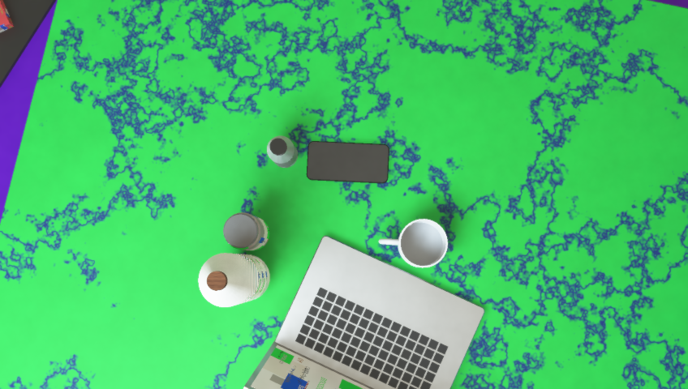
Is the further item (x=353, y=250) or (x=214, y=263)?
(x=353, y=250)

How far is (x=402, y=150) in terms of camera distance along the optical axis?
5.261 ft

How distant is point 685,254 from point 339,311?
65.6 centimetres

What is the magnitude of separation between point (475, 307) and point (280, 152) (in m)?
0.464

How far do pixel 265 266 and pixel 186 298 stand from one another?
6.56 inches

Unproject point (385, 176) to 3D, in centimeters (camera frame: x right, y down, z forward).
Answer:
(7.9, -3.5, 159.2)

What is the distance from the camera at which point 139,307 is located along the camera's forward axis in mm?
1597

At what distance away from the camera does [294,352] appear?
1.563 meters

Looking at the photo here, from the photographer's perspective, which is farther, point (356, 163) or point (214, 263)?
point (356, 163)

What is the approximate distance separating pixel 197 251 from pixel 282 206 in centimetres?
18.4

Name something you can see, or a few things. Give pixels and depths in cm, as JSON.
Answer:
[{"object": "bottle", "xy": [233, 279], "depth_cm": 131.8}, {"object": "laptop", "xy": [367, 328], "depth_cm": 156.6}]

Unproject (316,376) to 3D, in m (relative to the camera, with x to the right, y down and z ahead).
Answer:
(-0.050, 0.327, 1.506)

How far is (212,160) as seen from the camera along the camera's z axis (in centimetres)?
161.5

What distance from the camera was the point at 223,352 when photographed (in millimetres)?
1584

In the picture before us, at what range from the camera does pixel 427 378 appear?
155.4 cm

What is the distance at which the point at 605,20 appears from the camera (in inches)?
63.40

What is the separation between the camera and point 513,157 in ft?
5.233
